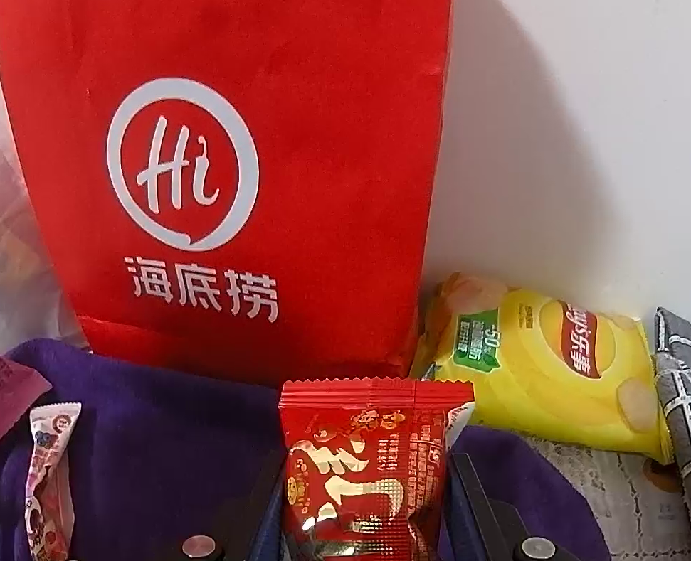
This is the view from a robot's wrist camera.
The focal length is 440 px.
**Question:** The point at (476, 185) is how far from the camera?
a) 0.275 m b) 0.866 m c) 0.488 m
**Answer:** a

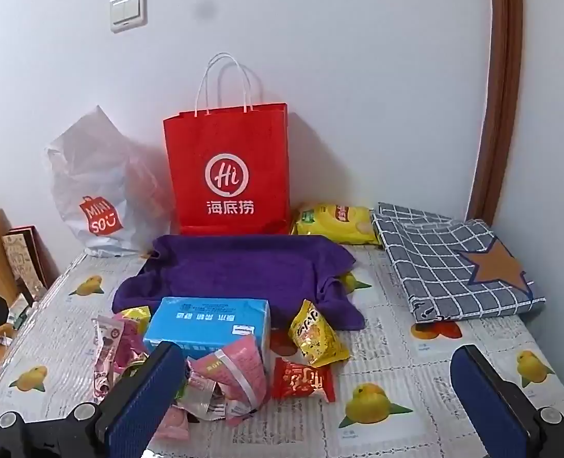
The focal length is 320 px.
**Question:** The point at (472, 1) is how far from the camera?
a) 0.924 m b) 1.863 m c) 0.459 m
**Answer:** c

